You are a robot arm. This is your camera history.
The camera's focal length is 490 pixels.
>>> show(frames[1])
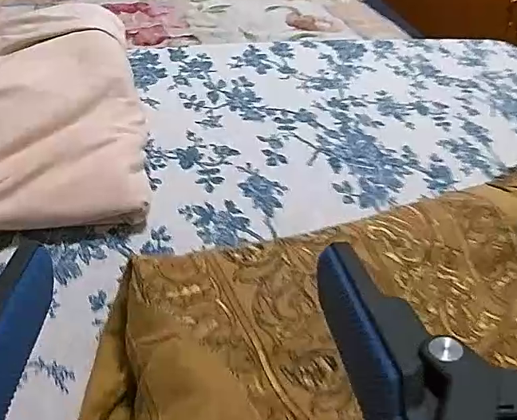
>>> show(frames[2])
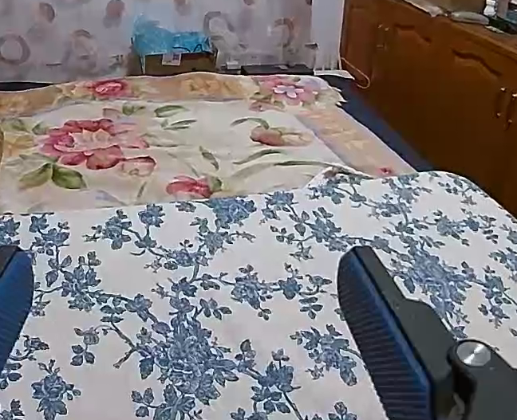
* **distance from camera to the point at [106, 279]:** 368 millimetres
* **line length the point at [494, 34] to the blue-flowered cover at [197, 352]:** 1603 millimetres
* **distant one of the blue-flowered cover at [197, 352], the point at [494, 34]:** the point at [494, 34]
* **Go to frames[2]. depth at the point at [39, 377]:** 281 millimetres
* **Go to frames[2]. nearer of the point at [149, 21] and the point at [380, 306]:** the point at [380, 306]
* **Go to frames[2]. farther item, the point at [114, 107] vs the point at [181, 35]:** the point at [181, 35]
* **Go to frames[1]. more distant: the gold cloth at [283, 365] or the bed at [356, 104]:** the bed
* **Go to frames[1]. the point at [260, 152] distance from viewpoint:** 337 millimetres
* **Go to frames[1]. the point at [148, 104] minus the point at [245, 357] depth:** 168 millimetres
